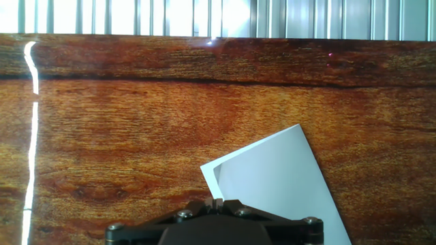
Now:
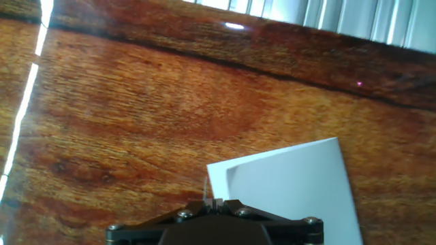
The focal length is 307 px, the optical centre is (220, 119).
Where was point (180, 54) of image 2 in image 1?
[160, 80]
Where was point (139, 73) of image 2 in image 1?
[130, 102]
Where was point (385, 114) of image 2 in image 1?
[335, 97]
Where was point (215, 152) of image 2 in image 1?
[205, 155]
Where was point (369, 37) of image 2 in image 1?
[311, 37]
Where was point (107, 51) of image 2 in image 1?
[99, 90]
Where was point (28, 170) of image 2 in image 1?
[54, 200]
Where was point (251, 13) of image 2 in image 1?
[212, 35]
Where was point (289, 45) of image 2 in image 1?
[247, 56]
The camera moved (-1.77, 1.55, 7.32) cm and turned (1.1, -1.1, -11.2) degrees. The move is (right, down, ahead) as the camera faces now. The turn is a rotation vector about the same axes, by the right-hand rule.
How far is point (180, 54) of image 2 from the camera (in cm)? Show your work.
In image 1: (160, 80)
Lens distortion: small
Without the rotation = (160, 80) rotated by (-1.1, 1.1, 11.2) degrees = (174, 76)
Disparity in y = 76 - 54 = 22 px
Pixels from centre = 76 - 119 = -43 px
Depth = (focal length · move down - pixels from centre · move ahead) / disparity = (307 · 1.55 - (-43) · 7.32) / 22 = (475.85 - (-314.76)) / 22 = 790.61 / 22 = 35.9 cm
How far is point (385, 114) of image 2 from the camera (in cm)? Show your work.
In image 1: (335, 97)
Lens distortion: small
Without the rotation = (335, 97) rotated by (-1.1, 1.1, 11.2) degrees = (343, 126)
Disparity in x = 343 - 385 = -42 px
Pixels from centre = 343 - 220 = 123 px
Depth = (focal length · move right - pixels from centre · move ahead) / disparity = (307 · (-1.77) - 123 · 7.32) / (-42) = (-543.39 - 900.36) / (-42) = -1443.75 / (-42) = 34.4 cm
